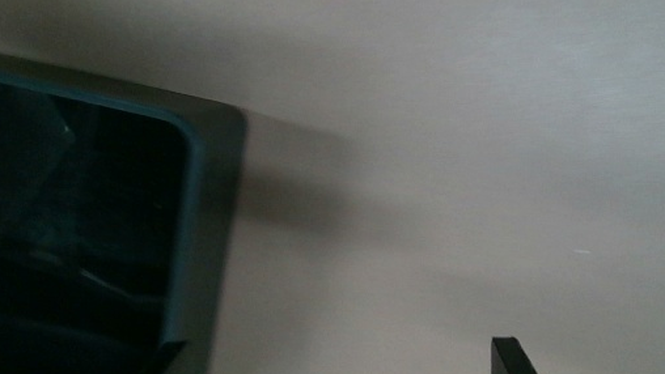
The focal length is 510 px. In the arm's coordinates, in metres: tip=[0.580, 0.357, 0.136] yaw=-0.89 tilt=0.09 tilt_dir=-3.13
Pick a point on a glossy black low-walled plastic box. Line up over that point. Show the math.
Glossy black low-walled plastic box: at (94, 182)
Where the gripper would land: (368, 224)
Error right in the image ≈ -0.150 m
Error up in the image ≈ 0.029 m
Image right, in the arm's axes = (cos(yaw), sin(yaw)) = (cos(-0.89), sin(-0.89)) = (0.629, -0.777)
Image up, in the arm's axes = (-sin(yaw), cos(yaw)) = (0.777, 0.629)
Move = error right · image right + error up · image up = -0.150 · (0.629, -0.777) + 0.029 · (0.777, 0.629) = (-0.072, 0.135) m
Goal = tip + move = (0.580, 0.357) + (-0.072, 0.135) = (0.508, 0.492) m
Length of the move = √((-0.072)² + 0.135²) = 0.153 m
Lined up to begin with (within 0.02 m)? 0.153 ≥ 0.02, so no
